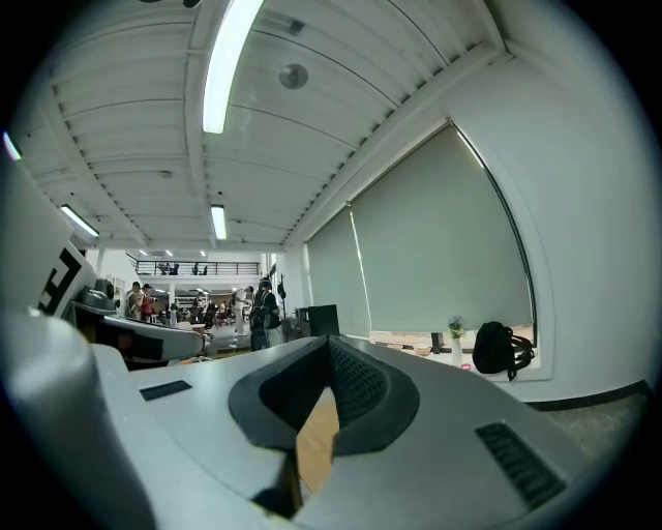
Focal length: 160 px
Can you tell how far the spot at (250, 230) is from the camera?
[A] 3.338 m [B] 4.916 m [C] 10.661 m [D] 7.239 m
[A] 3.338 m
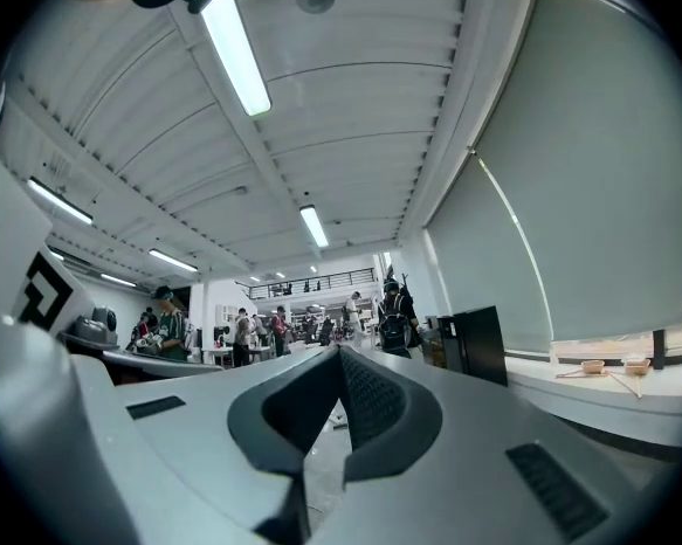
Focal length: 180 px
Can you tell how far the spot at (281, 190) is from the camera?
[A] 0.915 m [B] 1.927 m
[B] 1.927 m
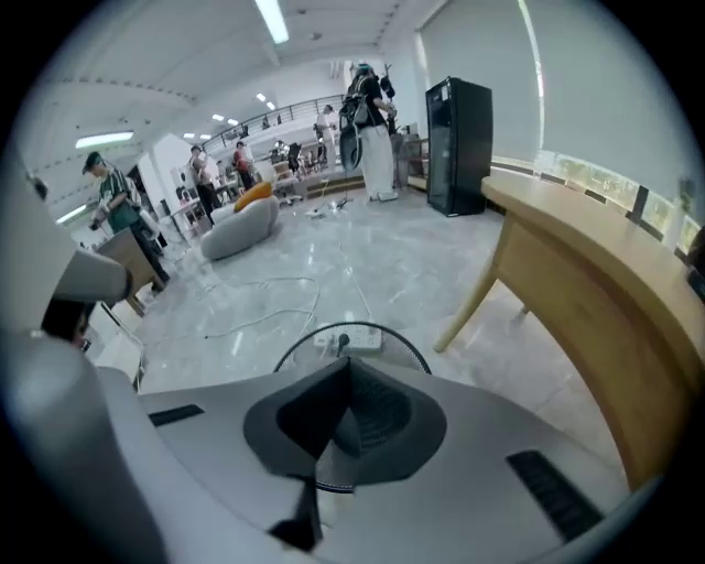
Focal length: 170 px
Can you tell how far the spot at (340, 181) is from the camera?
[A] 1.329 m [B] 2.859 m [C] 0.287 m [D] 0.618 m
[B] 2.859 m
